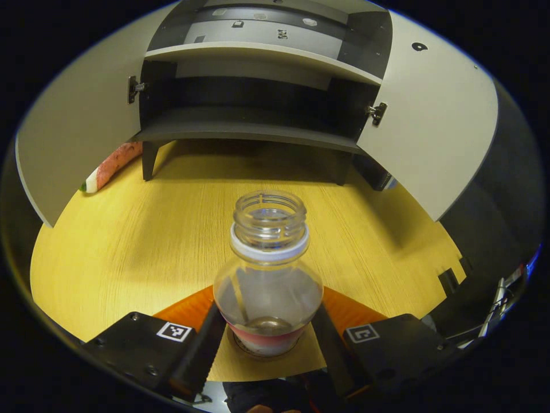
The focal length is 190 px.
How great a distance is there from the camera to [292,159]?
43.8 cm

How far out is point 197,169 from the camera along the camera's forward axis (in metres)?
0.346

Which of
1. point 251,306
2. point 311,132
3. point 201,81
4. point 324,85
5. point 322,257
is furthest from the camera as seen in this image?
point 324,85

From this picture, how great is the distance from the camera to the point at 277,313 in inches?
3.16

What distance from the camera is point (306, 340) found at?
0.498 feet

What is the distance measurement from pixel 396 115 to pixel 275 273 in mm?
326

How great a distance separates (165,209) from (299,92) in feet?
1.667

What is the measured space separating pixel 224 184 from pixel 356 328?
1.031ft

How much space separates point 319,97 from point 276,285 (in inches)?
23.55

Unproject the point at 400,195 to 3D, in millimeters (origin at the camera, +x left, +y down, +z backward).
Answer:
(-353, -38, -430)

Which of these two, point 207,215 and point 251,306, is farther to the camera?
point 207,215

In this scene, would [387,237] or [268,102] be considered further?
[268,102]

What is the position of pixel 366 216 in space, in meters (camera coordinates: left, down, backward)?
(-0.182, 0.022, -0.332)

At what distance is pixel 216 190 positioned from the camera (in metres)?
0.310

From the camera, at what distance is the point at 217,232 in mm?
245

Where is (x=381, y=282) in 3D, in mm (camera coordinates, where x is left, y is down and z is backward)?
(-163, 130, -222)

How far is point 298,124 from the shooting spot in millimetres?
349

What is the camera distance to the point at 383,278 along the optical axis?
22.8 centimetres

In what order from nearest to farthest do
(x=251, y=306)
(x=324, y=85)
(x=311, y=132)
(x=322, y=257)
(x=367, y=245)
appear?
(x=251, y=306)
(x=322, y=257)
(x=367, y=245)
(x=311, y=132)
(x=324, y=85)

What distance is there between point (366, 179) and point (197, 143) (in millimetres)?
464

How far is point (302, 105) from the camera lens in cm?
48.2

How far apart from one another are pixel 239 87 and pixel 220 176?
12.73 inches

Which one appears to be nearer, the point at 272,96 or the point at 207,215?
the point at 207,215
